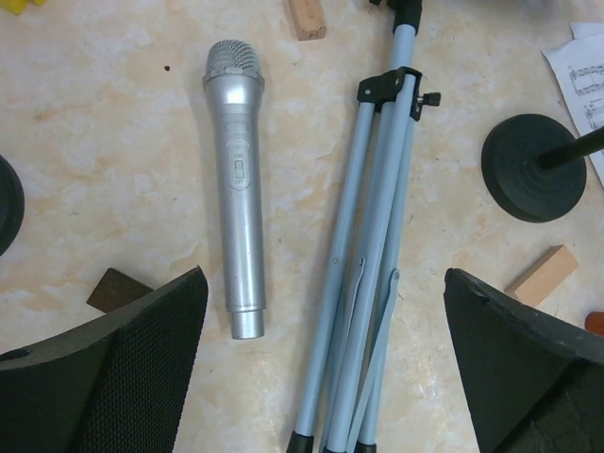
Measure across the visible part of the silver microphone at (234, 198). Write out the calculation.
Physical size ≈ 22.9 cm
Opposite edges: (233, 40), (235, 338)
Size in pixels = √((235 - 233)² + (338 - 40)²) = 298 px
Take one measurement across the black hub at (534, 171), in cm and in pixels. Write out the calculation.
Physical size ≈ 10.6 cm
Opposite edges: (510, 118), (556, 218)
Size in pixels = √((556 - 510)² + (218 - 118)²) = 110 px
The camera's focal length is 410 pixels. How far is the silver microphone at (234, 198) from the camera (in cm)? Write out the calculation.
Depth = focal length · physical size / size in pixels = 410 · 22.9 / 298 = 31.5 cm
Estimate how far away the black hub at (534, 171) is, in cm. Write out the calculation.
Depth = focal length · physical size / size in pixels = 410 · 10.6 / 110 = 39.5 cm
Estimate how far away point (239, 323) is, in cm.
29.9
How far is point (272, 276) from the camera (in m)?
0.336
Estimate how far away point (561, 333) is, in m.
0.089
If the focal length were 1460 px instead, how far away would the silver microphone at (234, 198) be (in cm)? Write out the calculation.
Depth = focal length · physical size / size in pixels = 1460 · 22.9 / 298 = 112.2 cm
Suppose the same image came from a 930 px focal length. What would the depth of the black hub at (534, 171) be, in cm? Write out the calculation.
Depth = focal length · physical size / size in pixels = 930 · 10.6 / 110 = 89.6 cm
